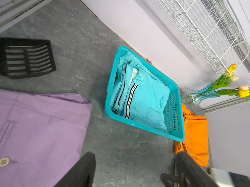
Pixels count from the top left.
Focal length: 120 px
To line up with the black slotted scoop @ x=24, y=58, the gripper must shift left.
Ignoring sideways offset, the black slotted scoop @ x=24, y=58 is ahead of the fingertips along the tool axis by 25.5 cm.
